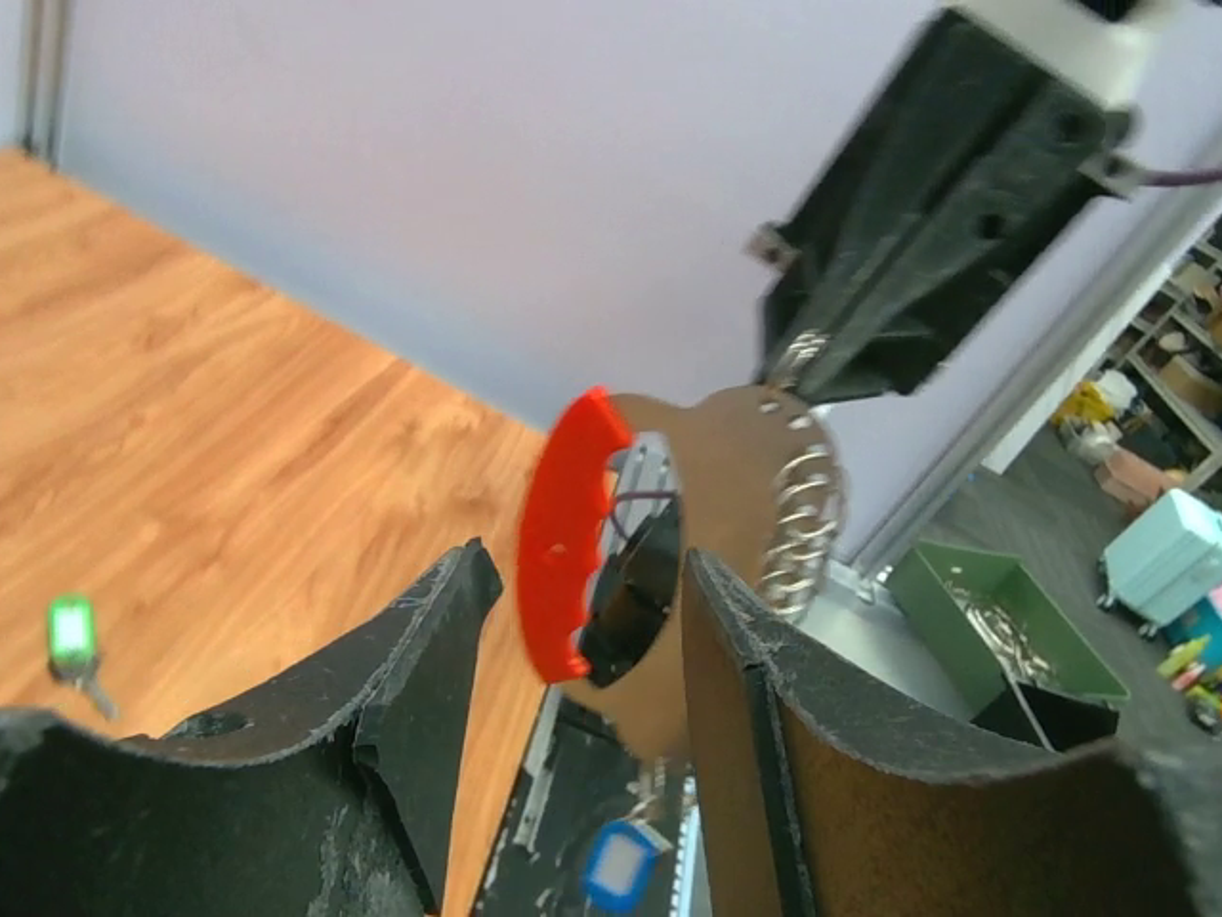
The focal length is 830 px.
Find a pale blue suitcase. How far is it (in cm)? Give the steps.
Pixel: (1175, 554)
Edges: (1112, 606), (1221, 516)
Size in pixels = √((1221 - 1112)² + (606 - 516)²) = 141 px
Actual size ≈ 54.3 cm
Distance = focal length × actual size / size in pixels = 830 × 54.3 / 141 = 319.6 cm
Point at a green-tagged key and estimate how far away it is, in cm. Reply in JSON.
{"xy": [73, 629], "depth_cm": 47.4}
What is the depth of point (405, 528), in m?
0.67
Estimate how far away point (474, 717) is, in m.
0.56
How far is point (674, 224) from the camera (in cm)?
80.1
